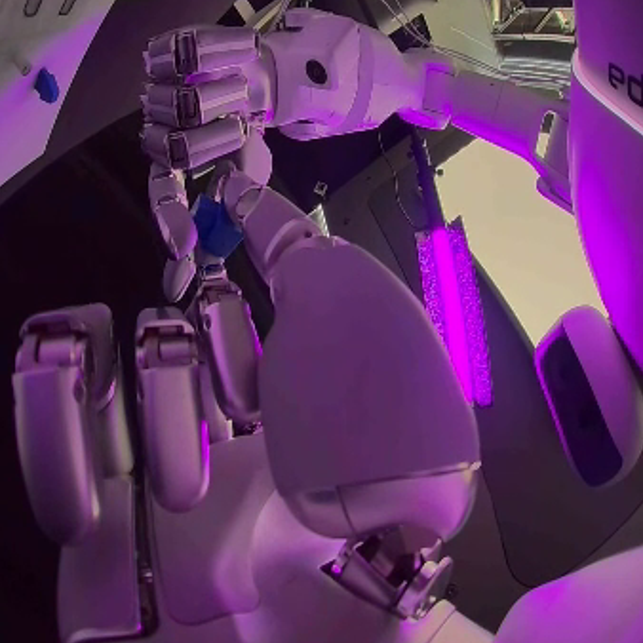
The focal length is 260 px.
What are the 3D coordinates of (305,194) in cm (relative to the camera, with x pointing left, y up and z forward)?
(17.2, 121.5, 293.0)

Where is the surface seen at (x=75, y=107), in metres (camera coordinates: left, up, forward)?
(0.310, 0.217, 0.177)

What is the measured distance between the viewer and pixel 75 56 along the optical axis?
11.2 centimetres

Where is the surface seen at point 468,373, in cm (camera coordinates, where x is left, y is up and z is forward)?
(-34.4, -10.2, 55.5)

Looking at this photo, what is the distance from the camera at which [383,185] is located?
2454 millimetres

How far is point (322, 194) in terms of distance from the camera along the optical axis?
2.950 metres

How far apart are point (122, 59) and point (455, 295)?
29.46 inches

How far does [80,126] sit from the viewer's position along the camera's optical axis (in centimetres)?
22.4

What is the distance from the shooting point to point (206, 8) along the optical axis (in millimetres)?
284

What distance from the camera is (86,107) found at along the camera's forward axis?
0.669 ft

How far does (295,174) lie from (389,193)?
1077mm

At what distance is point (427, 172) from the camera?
0.643m

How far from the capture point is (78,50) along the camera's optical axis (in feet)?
0.364

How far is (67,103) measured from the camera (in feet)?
0.513
